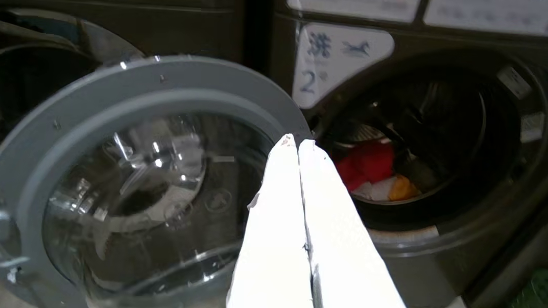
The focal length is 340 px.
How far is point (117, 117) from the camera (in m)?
0.406
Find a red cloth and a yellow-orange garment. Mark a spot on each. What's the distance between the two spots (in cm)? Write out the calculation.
Red cloth: at (365, 165), depth ~ 90.5 cm
Yellow-orange garment: at (403, 191), depth ~ 95.8 cm
Gap in the image plane ~ 14.6 cm
Depth gap = 95.8 - 90.5 = 5.3 cm
Total distance = sqrt(gap in the image plane**2 + depth gap**2) = sqrt(14.6**2 + 5.3**2) = 15.5 cm
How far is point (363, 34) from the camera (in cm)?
51.0
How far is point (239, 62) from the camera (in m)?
0.557
